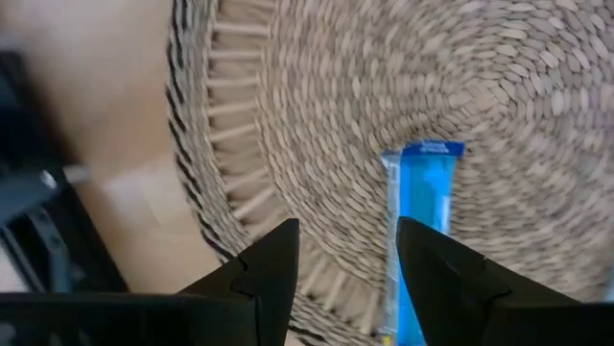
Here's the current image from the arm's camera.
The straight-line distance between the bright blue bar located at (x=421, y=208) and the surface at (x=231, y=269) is 12 centimetres.
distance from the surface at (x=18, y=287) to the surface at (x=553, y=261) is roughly 38 centimetres
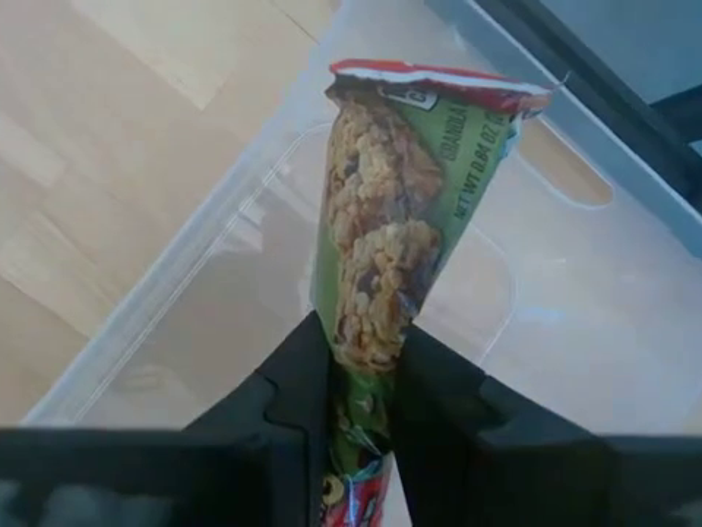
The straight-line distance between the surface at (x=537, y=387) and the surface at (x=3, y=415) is 22 centimetres.
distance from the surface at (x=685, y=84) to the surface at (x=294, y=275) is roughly 21 centimetres
